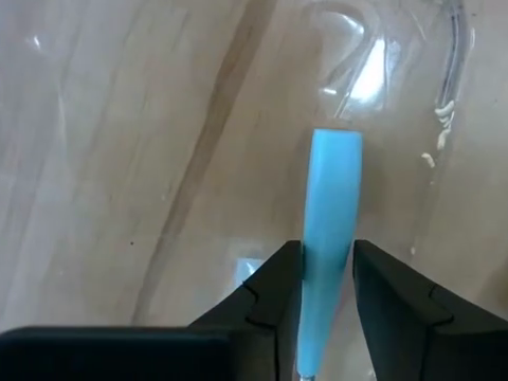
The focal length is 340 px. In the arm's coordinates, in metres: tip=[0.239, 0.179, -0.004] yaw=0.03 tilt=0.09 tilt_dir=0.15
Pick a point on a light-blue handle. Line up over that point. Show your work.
Light-blue handle: pixel (333, 181)
Spot straight below the gripper: (329, 253)
Error right in the image ≈ 0.000 m
Error up in the image ≈ 0.026 m
Image right, in the arm's axes = (cos(yaw), sin(yaw)) = (cos(0.03), sin(0.03)) = (1.000, 0.030)
Image up, in the arm's axes = (-sin(yaw), cos(yaw)) = (-0.030, 1.000)
Move = error right × image right + error up × image up = 0.000 × (1.000, 0.030) + 0.026 × (-0.030, 1.000) = (-0.001, 0.026) m
Target = tip + move = (0.239, 0.179) + (-0.001, 0.026) = (0.238, 0.205) m
Length of the move = √((-0.001)² + 0.026²) = 0.026 m
Lined up before moving (within 0.02 m)? 0.026 ≥ 0.02, so no
